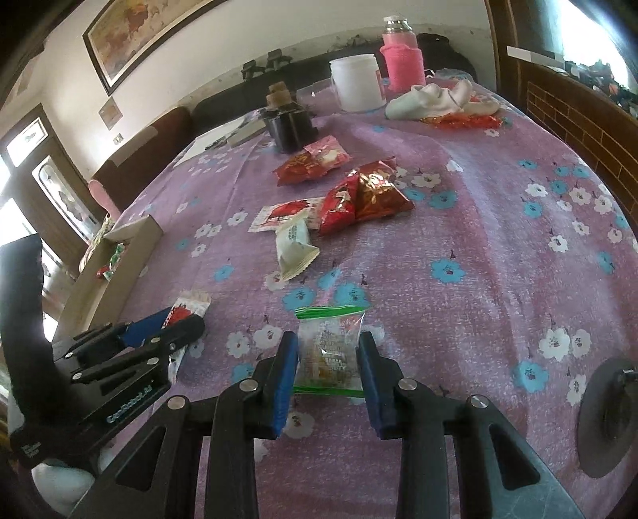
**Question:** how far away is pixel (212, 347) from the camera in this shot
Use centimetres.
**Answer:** 15.9 cm

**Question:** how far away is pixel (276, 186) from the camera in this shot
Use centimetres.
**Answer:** 26.5 cm

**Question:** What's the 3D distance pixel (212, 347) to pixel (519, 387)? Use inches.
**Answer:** 7.7 in

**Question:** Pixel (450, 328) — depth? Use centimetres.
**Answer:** 12.2 cm

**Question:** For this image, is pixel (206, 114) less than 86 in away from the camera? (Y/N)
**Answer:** Y

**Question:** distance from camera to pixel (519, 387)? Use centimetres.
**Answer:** 8.8 cm

